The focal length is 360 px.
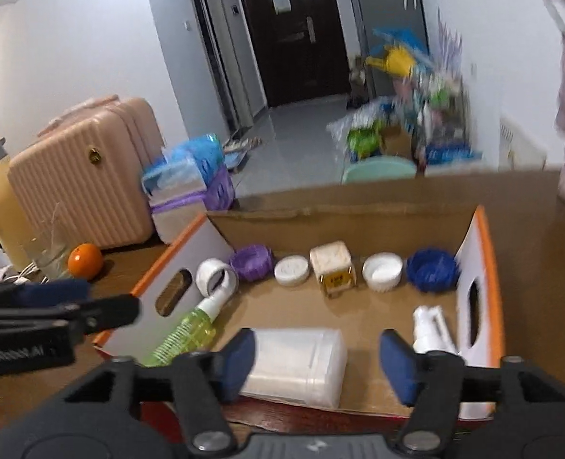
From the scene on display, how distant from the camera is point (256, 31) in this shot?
4.194 metres

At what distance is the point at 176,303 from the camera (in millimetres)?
385

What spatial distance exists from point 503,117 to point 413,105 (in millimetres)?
981

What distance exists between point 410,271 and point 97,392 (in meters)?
0.320

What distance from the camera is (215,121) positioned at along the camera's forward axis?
11.087 feet

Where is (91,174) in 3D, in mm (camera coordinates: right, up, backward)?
(-305, 91, -507)

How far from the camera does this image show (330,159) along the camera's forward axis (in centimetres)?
285.4

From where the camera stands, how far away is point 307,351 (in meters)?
0.271

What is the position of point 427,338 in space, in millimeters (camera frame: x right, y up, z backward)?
(115, -88, -260)

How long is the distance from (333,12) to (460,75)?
2.946 m

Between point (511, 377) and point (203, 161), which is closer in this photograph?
point (511, 377)

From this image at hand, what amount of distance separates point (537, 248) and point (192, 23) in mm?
3455

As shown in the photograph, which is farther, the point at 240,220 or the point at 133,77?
the point at 133,77

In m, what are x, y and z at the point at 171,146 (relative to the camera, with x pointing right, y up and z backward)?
(-0.931, 0.697, -2.835)

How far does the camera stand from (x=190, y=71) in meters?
2.899

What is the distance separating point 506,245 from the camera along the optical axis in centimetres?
36.3

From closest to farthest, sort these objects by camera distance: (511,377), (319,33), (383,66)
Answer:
(511,377)
(383,66)
(319,33)

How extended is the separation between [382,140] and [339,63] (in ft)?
8.224

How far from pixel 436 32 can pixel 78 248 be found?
2.505m

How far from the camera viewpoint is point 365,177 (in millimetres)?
1990

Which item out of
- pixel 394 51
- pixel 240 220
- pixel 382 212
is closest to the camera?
pixel 382 212

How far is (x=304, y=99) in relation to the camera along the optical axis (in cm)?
461.3
